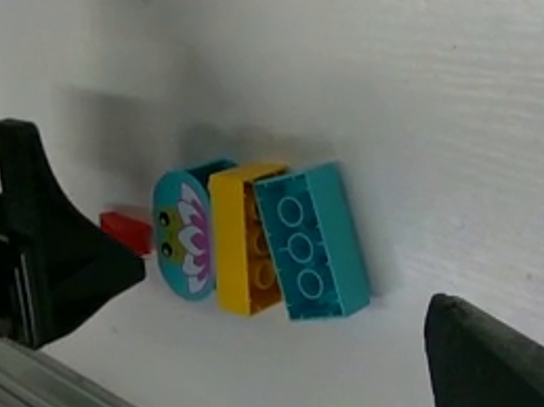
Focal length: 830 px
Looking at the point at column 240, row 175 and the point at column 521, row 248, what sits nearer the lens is the point at column 521, row 248.
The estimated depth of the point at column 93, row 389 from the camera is 51 centimetres.
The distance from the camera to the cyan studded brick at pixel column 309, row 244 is 35 centimetres.
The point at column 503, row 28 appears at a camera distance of 30 centimetres.
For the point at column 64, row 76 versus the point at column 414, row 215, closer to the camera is the point at column 414, row 215.
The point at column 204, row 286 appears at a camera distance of 38 centimetres.
